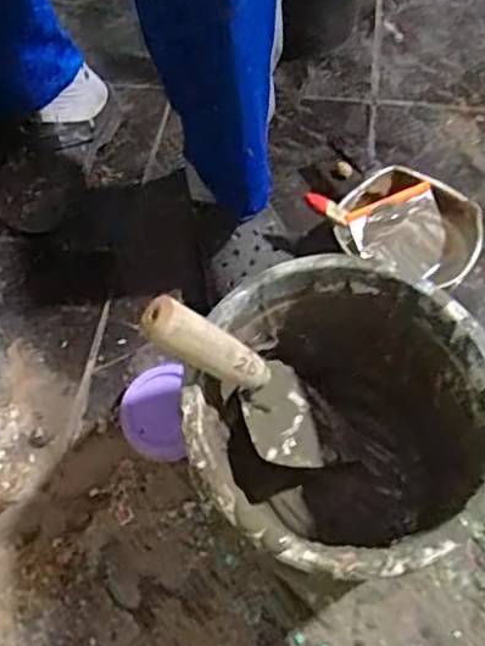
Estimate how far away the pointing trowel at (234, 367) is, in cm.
58.3
